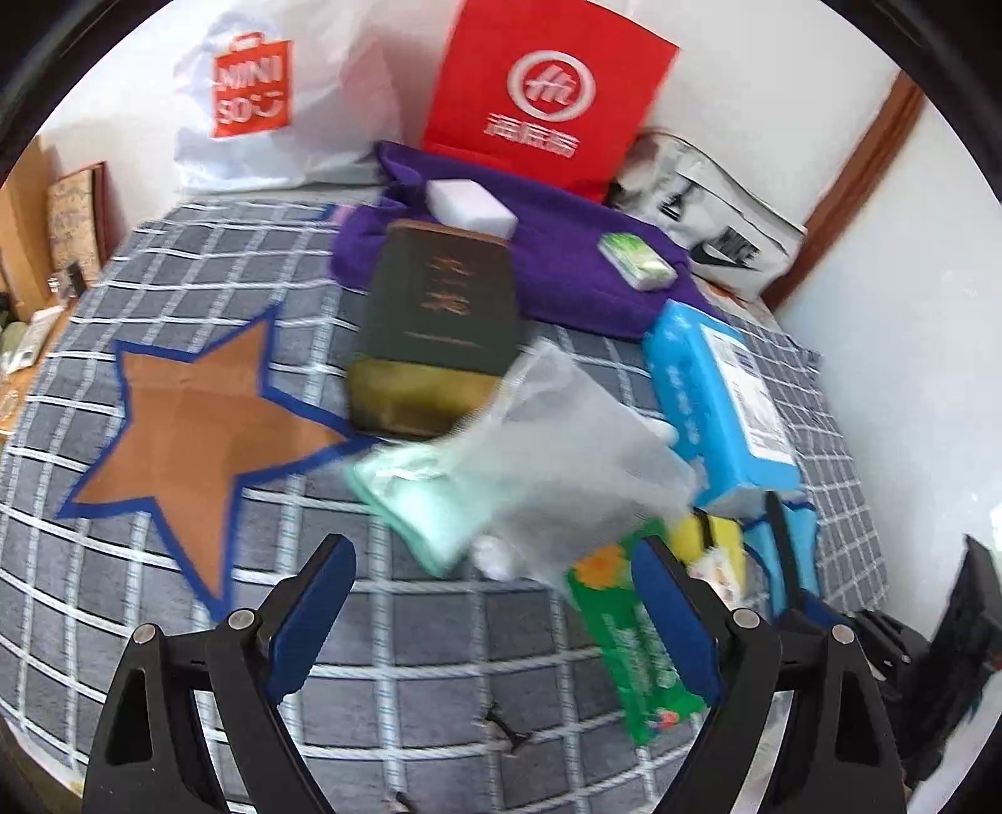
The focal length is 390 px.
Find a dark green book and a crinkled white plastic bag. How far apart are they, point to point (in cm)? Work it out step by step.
Dark green book: at (439, 334), depth ≈ 16.2 cm
Crinkled white plastic bag: at (558, 470), depth ≈ 16.4 cm
Offset in the image plane ≈ 7.8 cm
Depth offset = 16.4 − 16.2 = 0.2 cm
Total distance = √(offset in the image plane² + depth offset²) = √(7.8² + 0.2²) = 7.8 cm
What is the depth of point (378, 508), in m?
0.175
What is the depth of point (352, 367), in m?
0.152
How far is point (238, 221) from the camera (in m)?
0.246
